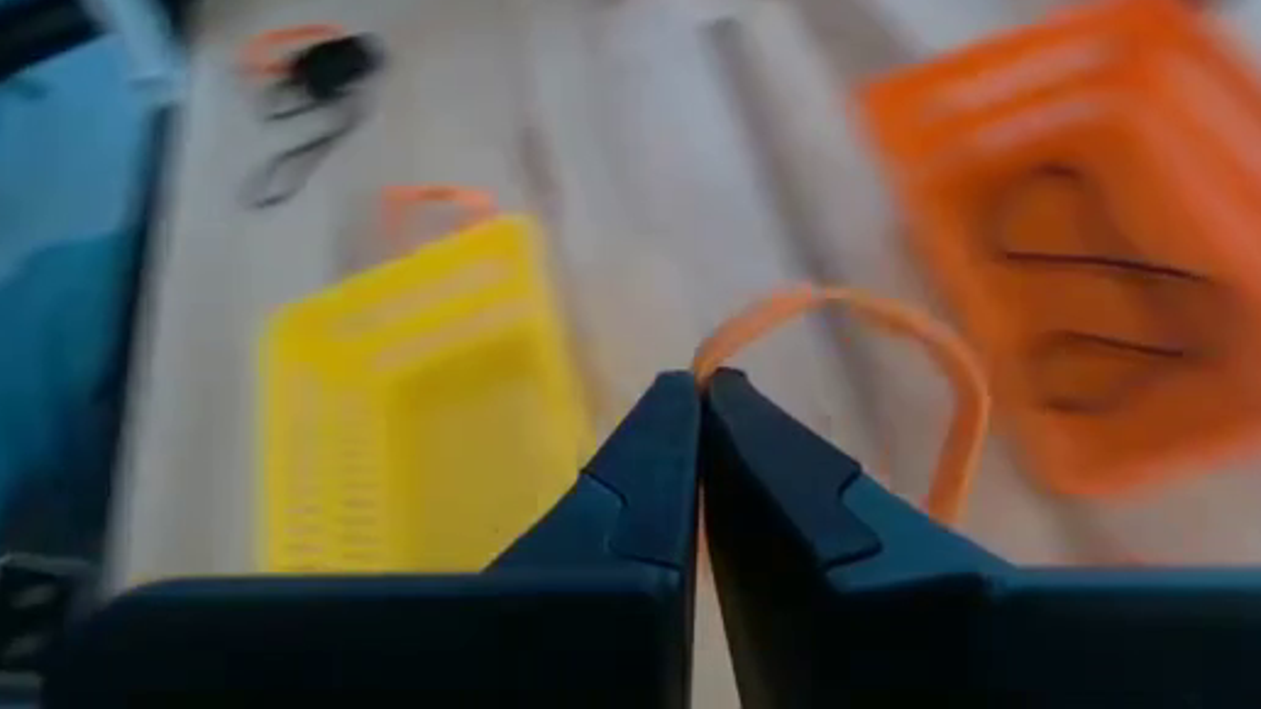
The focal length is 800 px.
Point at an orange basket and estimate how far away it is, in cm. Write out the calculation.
Position in the image: (1157, 231)
Endpoints: (1068, 11), (1238, 454)
Size in the image = √((1238 - 1068)² + (454 - 11)²) = 474 px
Actual size ≈ 15.0 cm
Depth = focal length · actual size / size in the image = 800 · 15.0 / 474 = 25.3 cm
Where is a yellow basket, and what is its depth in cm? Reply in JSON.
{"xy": [423, 419], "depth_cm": 32.4}
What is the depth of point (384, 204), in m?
0.396
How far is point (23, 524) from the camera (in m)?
0.320
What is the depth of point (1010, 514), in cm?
24.9
